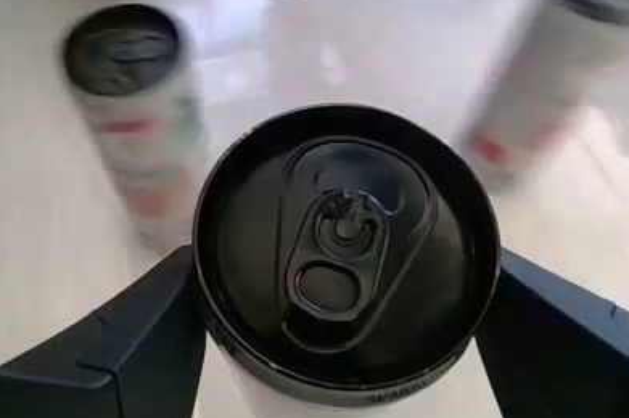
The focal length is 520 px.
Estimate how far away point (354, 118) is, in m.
0.105
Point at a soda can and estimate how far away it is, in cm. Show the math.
Location: (126, 47)
Endpoints: (97, 141), (200, 109)
Size in the image = sqrt((200 - 97)^2 + (141 - 109)^2) = 108 px
Real size: about 5.0 cm
Depth = focal length * real size / size in the image = 520 * 5.0 / 108 = 24.1 cm
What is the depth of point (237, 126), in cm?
40.1
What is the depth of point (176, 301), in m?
0.083
